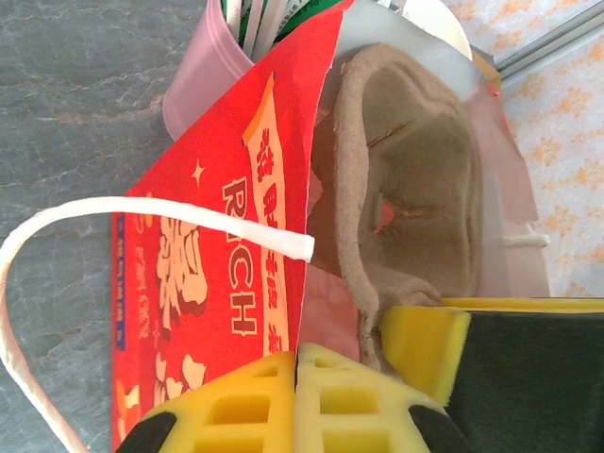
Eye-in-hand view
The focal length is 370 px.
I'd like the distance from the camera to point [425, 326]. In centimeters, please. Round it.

11 centimeters.

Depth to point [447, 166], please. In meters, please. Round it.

0.18 meters.

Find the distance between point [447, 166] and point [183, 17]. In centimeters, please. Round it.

36 centimeters.

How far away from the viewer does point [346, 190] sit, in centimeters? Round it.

11 centimeters.

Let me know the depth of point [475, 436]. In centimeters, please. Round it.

9 centimeters.

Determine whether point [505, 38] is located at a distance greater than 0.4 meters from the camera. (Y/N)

Y.

